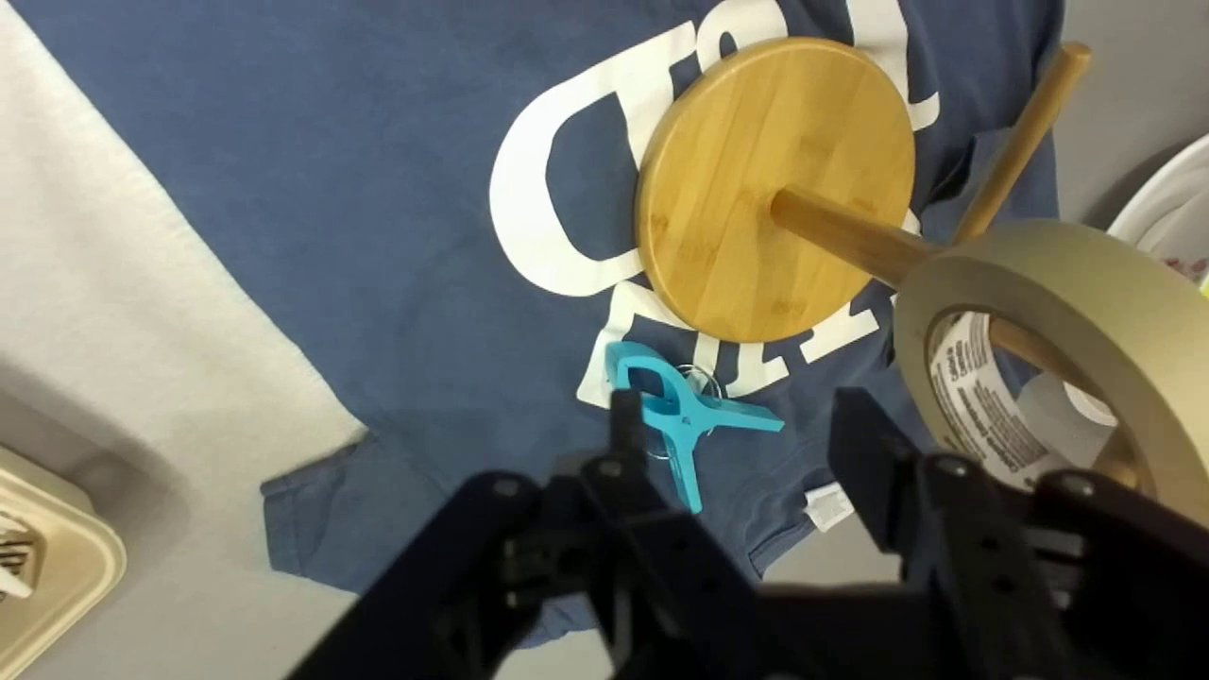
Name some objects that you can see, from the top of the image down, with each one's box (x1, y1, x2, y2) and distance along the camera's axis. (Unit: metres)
1. navy blue t-shirt: [13, 0, 1063, 591]; 0.320 m
2. wooden mug tree: [636, 38, 1155, 493]; 0.358 m
3. beige masking tape roll: [894, 220, 1209, 526]; 0.155 m
4. blue plastic clip: [605, 342, 784, 514]; 0.393 m
5. beige plastic container: [0, 447, 127, 680]; 0.319 m

